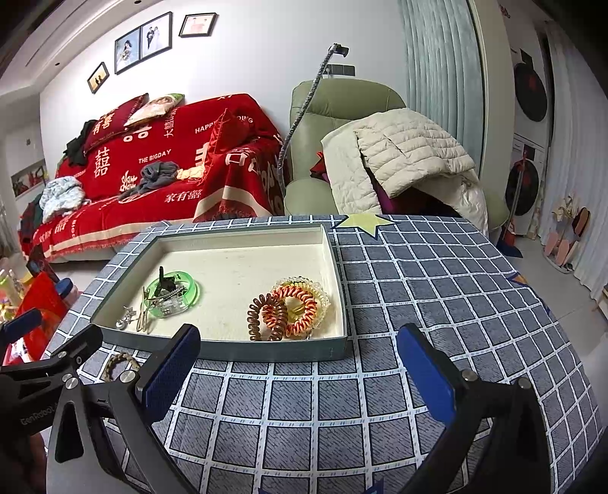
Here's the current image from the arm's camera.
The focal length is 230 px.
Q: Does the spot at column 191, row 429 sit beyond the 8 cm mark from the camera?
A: yes
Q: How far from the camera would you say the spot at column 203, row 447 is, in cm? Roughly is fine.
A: The camera is 13 cm from the spot at column 203, row 447.
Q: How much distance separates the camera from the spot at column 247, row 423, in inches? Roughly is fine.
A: It's roughly 6 in from the lens.
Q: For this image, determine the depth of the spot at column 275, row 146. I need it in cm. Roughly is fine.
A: Depth: 134 cm.
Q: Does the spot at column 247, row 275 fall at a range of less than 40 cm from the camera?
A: yes
